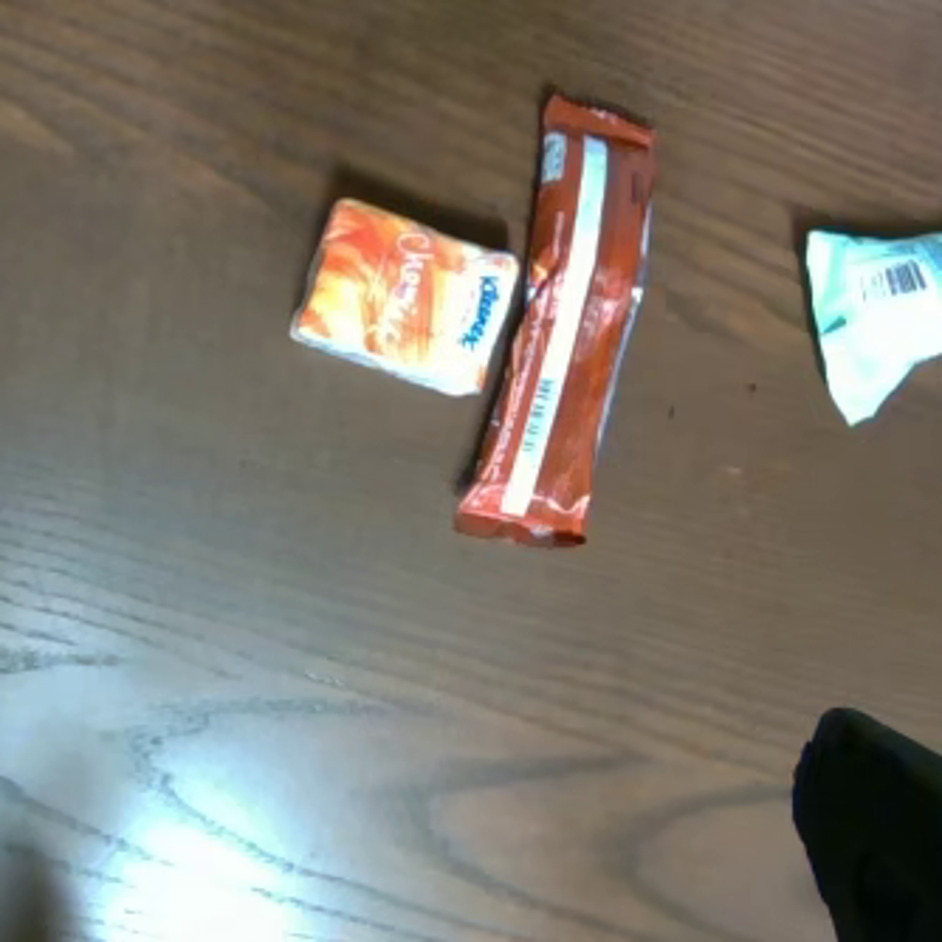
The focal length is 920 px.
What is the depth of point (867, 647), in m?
0.402
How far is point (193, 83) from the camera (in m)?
0.348
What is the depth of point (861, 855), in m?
0.085
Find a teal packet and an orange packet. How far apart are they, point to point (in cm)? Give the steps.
Teal packet: pixel (929, 294), depth ≈ 36.3 cm
Orange packet: pixel (528, 494), depth ≈ 34.8 cm
Gap in the image plane ≈ 18.1 cm
Depth gap = 36.3 − 34.8 = 1.5 cm
Distance = √(gap in the image plane² + depth gap²) = √(18.1² + 1.5²) = 18.2 cm
